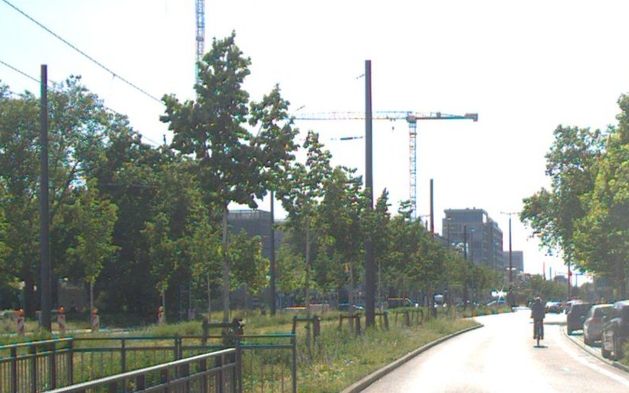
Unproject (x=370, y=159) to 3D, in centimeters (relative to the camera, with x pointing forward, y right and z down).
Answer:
(4586, 206, -127)

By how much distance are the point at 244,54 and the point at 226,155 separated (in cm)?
156

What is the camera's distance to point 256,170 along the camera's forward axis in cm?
2020

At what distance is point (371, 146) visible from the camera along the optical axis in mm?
45885

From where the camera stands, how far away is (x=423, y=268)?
233 ft

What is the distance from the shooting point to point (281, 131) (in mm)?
20444

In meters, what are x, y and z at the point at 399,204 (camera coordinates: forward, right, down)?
(62.30, 4.20, 0.36)

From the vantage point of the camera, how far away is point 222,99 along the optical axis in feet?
65.9

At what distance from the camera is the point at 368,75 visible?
4619 cm

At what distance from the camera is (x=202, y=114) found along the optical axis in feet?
63.8

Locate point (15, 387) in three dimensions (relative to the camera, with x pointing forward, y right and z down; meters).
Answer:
(14.88, -3.40, 2.10)

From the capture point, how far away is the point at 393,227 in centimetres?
5055

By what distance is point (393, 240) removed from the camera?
51.0 metres
